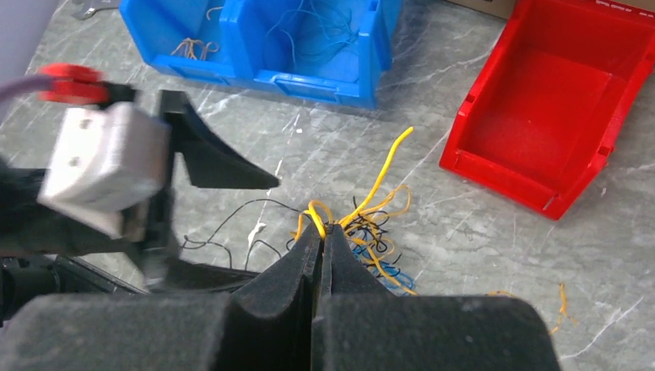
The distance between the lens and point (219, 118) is 49 cm.
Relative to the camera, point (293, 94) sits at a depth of 43 cm.
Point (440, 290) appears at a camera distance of 37 cm.
